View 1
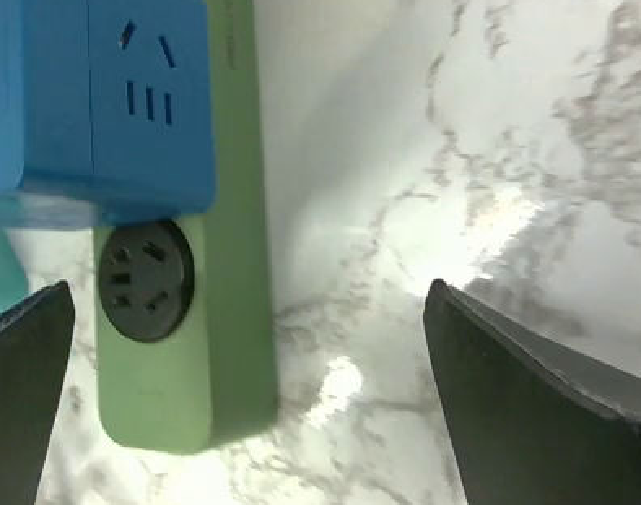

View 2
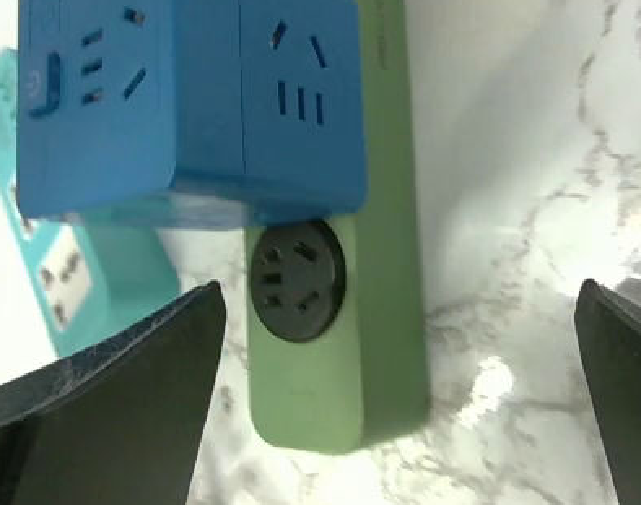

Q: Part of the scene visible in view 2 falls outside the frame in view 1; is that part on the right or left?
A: Left.
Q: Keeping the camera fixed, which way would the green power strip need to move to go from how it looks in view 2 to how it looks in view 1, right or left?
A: Left.
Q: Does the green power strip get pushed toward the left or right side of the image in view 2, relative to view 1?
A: Right.
